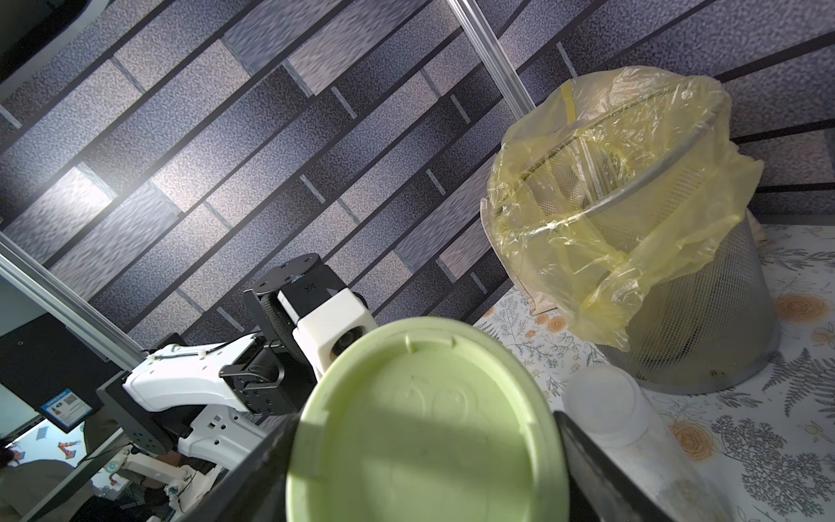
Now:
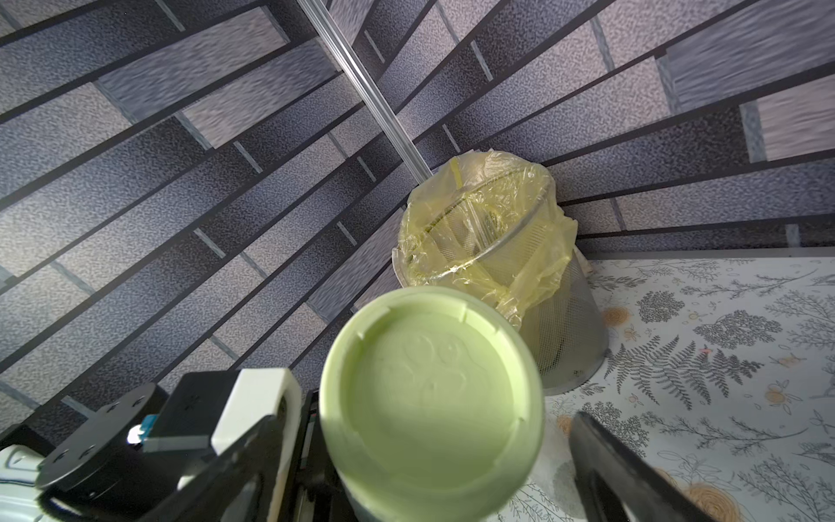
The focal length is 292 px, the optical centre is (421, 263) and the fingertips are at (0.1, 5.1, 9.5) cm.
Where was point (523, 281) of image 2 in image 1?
[654, 247]
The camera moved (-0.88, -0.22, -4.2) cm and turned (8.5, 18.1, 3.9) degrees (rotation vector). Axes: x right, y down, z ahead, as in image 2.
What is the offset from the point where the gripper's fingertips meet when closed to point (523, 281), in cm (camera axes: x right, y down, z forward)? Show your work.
Match in image 1: (654, 247)
Lens distortion: small
Corrected for the turn = (654, 247) rotated by (-8.5, -18.1, -3.9) degrees = (530, 279)
Disparity in x = 530 - 523 = 7 px, too small to triangulate
Depth by eye ≈ 32.4 cm
Right of the camera = (x - centre x) * depth / focal length = (523 - 421) * 32.4 / 292 = 11.3 cm
Down from the camera = (y - centre y) * depth / focal length = (281 - 263) * 32.4 / 292 = 2.0 cm
Offset = (right, down, depth) - fingertips = (11.3, 2.0, 32.4) - (0.1, 5.1, 9.5) = (11.2, -3.1, 22.9) cm
If I closed now, would that point be between the fingertips? no
